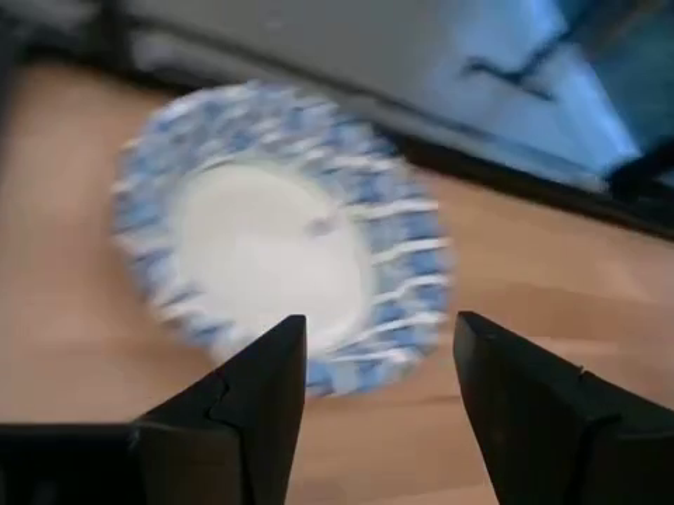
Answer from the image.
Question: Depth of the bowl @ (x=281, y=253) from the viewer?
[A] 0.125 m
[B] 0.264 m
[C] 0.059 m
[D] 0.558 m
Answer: B

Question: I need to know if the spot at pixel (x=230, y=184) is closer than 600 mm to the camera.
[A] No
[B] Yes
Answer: B

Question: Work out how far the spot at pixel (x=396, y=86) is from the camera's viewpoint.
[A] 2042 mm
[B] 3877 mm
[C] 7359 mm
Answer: A

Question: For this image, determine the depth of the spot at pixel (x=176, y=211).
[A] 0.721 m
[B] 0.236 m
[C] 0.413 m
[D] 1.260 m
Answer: B

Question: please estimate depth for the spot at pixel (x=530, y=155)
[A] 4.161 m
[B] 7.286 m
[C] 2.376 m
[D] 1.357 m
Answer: C

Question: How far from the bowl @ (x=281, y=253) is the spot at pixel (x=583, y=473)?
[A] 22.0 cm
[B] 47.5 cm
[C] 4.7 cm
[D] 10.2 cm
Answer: A

